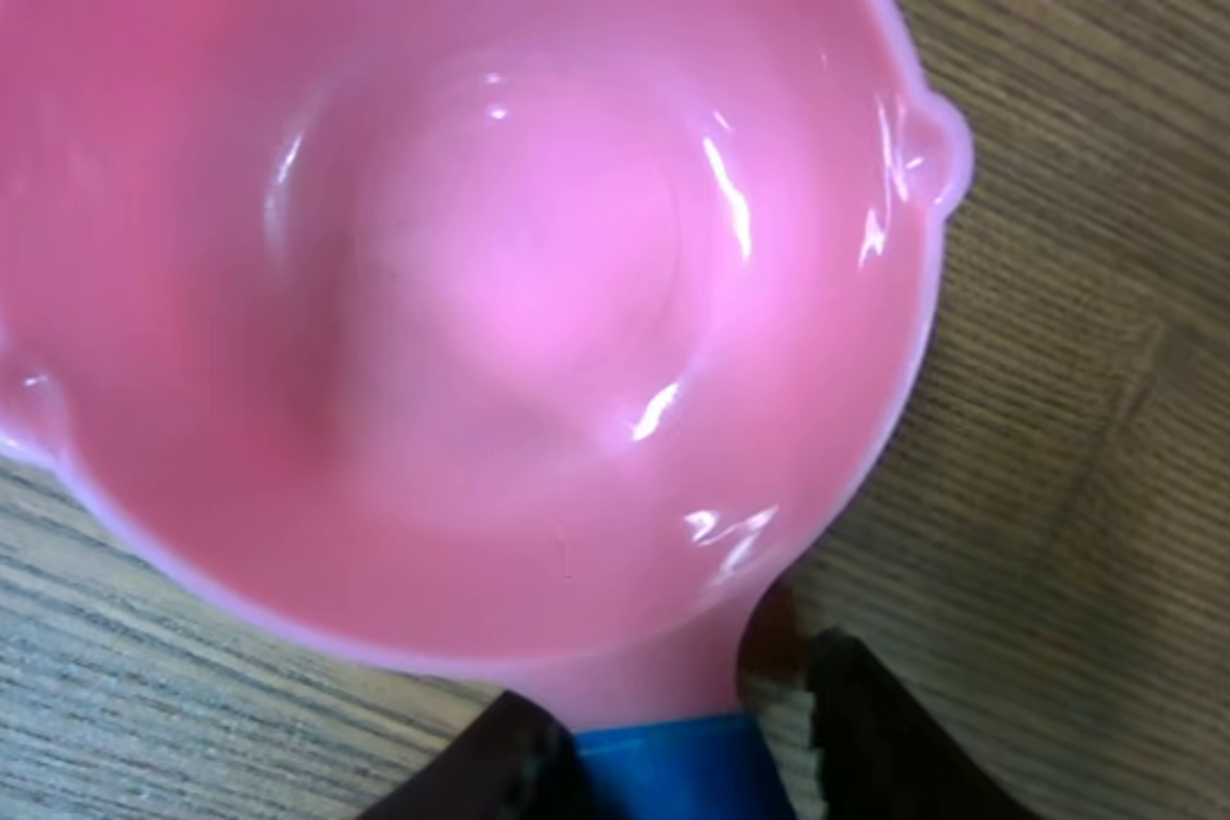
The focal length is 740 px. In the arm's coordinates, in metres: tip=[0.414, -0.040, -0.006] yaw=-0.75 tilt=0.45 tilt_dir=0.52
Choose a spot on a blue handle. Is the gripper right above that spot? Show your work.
Blue handle: at (686, 771)
Spot straight below the gripper: (714, 674)
Gap right in the image ≈ -0.005 m
Gap up in the image ≈ -0.002 m
Image right, in the arm's axes = (cos(yaw), sin(yaw)) = (cos(-0.75), sin(-0.75)) = (0.732, -0.682)
Image up, in the arm's axes = (-sin(yaw), cos(yaw)) = (0.682, 0.732)
Move = gap right × image right + gap up × image up = -0.005 × (0.732, -0.682) + (-0.002) × (0.682, 0.732) = (-0.005, 0.002) m
New position = tip + move = (0.414, -0.040) + (-0.005, 0.002) = (0.409, -0.038) m
Distance to move = √((-0.005)² + 0.002²) = 0.005 m
Lined up (within 0.02 m)? 0.005 < 0.02, so yes
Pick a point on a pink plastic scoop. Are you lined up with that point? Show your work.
Pink plastic scoop: at (463, 265)
Spot straight below the gripper: (714, 674)
Gap right in the image ≈ -0.031 m
Gap up in the image ≈ 0.051 m
Image right, in the arm's axes = (cos(yaw), sin(yaw)) = (cos(-0.75), sin(-0.75)) = (0.732, -0.682)
Image up, in the arm's axes = (-sin(yaw), cos(yaw)) = (0.682, 0.732)
Move = gap right × image right + gap up × image up = -0.031 × (0.732, -0.682) + 0.051 × (0.682, 0.732) = (0.012, 0.058) m
New position = tip + move = (0.414, -0.040) + (0.012, 0.058) = (0.426, 0.018) m
Distance to move = √(0.012² + 0.058²) = 0.059 m
Lined up (within 0.02 m)? 0.059 ≥ 0.02, so no
